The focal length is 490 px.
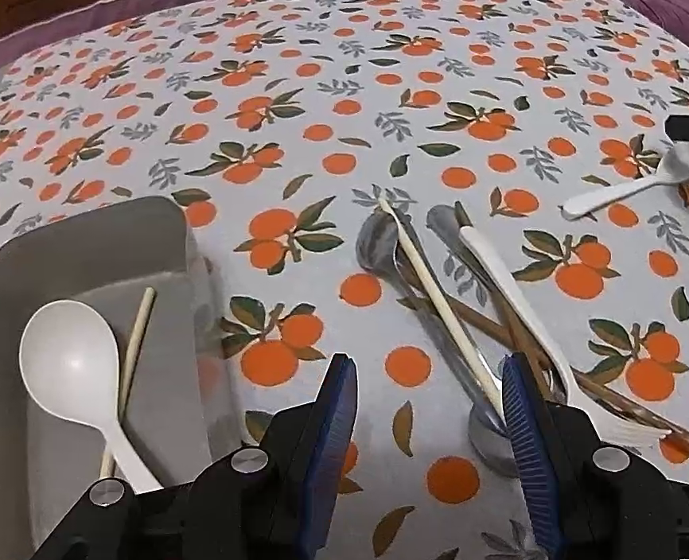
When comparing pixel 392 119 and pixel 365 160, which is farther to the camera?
pixel 392 119

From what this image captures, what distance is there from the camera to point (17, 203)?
323 mm

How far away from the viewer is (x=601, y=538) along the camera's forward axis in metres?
0.061

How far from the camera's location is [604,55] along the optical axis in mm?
412

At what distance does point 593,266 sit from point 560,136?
0.413 ft

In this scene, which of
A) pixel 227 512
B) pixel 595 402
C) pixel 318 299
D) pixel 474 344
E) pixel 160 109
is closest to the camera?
pixel 227 512

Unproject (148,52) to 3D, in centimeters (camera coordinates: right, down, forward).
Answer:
(-22.3, -23.8, 46.1)

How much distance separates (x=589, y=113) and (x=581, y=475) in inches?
13.89

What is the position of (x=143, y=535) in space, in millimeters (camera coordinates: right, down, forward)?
(-37, 44, 72)

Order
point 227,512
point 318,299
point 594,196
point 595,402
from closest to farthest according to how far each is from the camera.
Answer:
1. point 227,512
2. point 595,402
3. point 318,299
4. point 594,196

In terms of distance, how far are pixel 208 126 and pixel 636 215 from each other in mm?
314

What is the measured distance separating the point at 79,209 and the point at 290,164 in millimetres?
156

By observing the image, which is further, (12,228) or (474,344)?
(12,228)

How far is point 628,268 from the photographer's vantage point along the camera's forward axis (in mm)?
245

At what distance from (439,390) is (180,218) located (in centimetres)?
14.3

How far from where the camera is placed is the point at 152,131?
0.359 m

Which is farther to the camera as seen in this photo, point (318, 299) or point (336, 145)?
point (336, 145)

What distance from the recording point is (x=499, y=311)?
236 mm

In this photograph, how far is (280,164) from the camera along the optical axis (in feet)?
1.038

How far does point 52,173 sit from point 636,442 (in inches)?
16.86

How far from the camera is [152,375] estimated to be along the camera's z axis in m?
0.225

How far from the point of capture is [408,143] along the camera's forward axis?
32.5 centimetres

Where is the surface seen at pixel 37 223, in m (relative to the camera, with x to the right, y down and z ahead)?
(-0.221, -0.034, 0.298)
